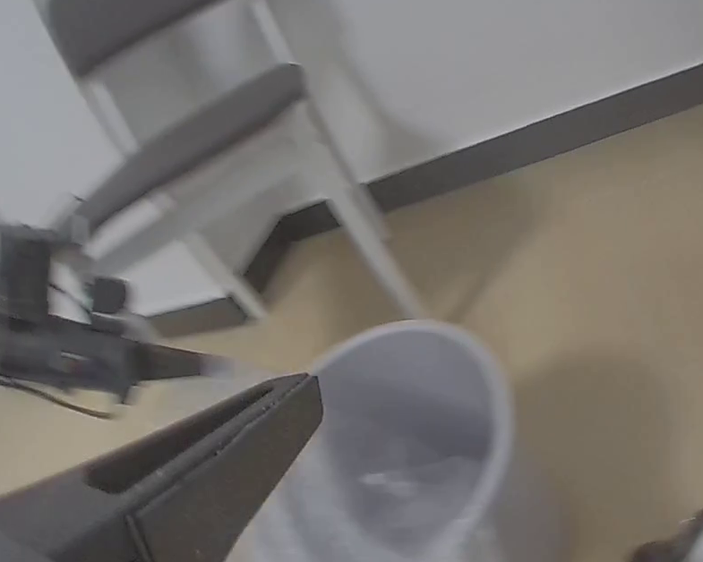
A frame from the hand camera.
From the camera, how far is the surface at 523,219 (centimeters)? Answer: around 82.7 centimeters
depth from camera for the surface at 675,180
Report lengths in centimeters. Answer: around 64.7 centimeters
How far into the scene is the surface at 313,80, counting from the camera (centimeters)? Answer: around 96.3 centimeters
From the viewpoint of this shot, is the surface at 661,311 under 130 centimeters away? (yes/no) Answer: yes
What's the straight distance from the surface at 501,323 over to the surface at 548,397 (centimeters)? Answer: around 15.7 centimeters
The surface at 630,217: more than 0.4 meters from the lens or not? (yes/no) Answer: yes
